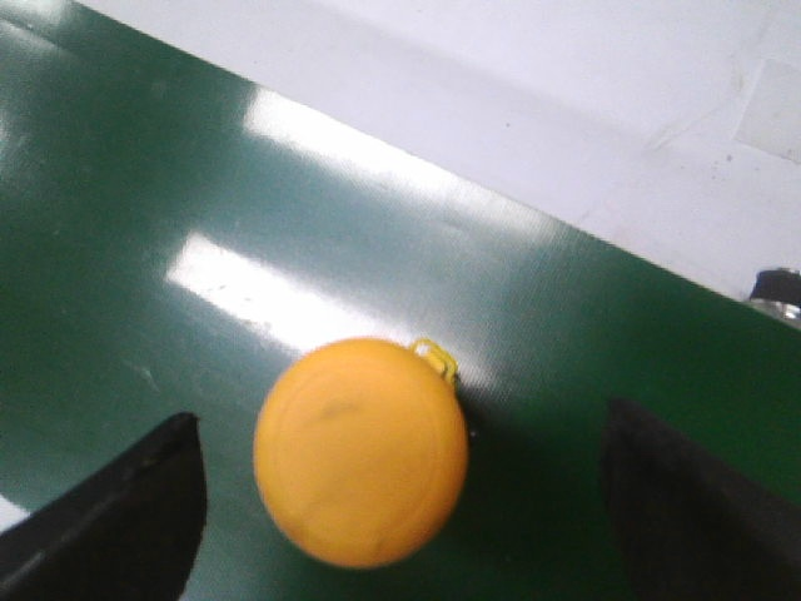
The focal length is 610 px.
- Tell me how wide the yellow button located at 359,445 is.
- 3.8 cm
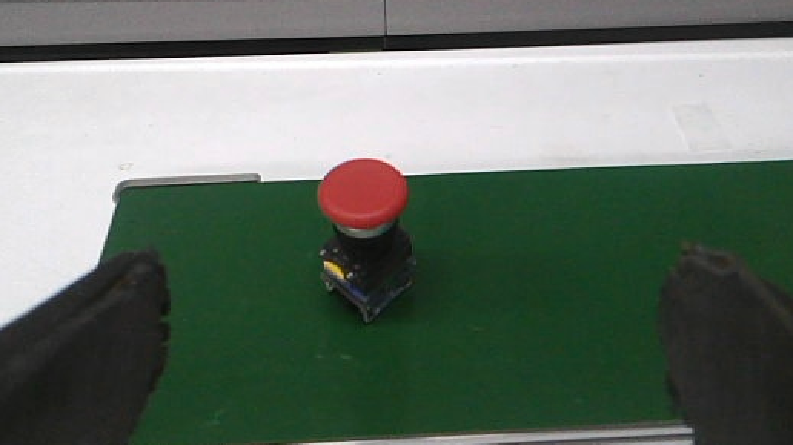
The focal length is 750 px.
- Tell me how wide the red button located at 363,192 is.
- 3.9 cm
